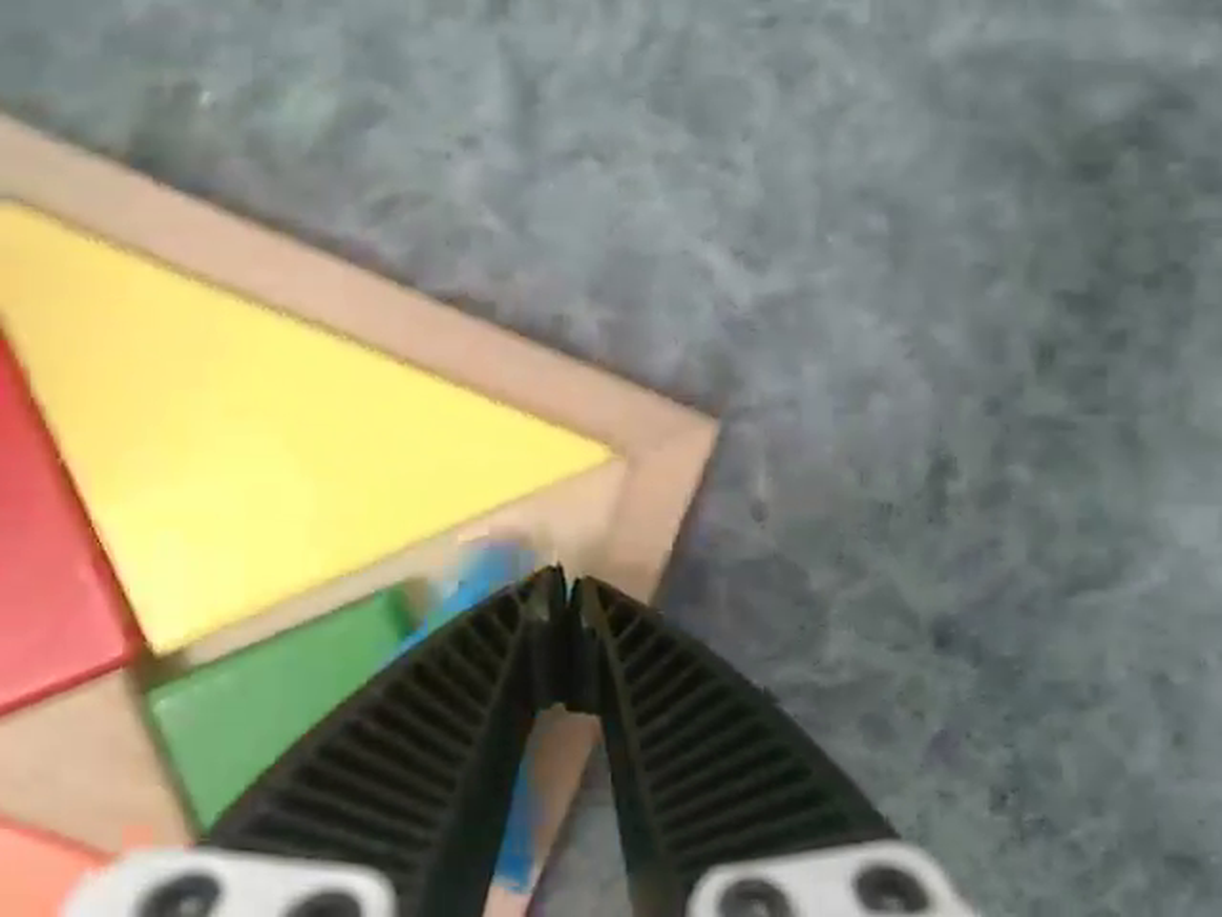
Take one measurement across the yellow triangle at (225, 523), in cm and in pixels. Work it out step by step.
Physical size ≈ 4.8 cm
Edges: (174, 648), (307, 325)
Size in the image = √((307 - 174)² + (648 - 325)²) = 349 px
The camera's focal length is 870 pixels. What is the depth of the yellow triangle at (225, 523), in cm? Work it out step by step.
Distance = focal length × physical size / size in the image = 870 × 4.8 / 349 = 12.0 cm
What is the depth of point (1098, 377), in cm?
13.6
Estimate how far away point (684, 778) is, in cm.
8.9
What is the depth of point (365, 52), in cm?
12.7
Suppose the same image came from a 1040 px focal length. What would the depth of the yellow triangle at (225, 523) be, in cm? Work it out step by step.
Distance = focal length × physical size / size in the image = 1040 × 4.8 / 349 = 14.3 cm
